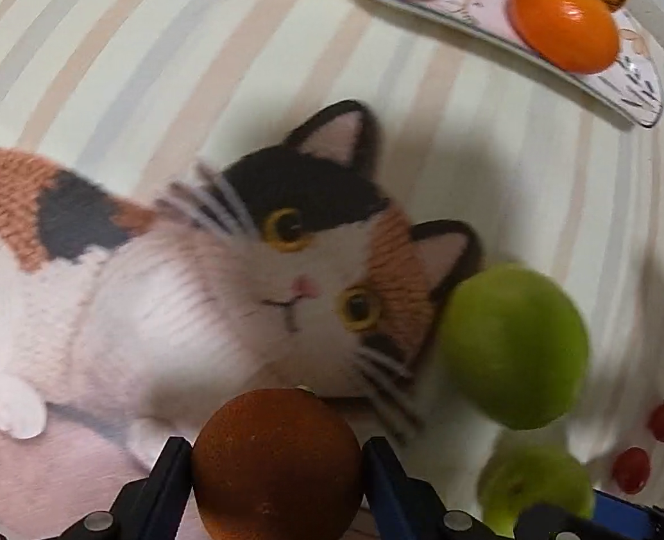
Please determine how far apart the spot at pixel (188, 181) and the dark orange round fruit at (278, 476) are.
4.2 inches
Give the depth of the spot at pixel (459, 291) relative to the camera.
5.2 inches
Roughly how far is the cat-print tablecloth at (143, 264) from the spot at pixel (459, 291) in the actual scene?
4.4 inches
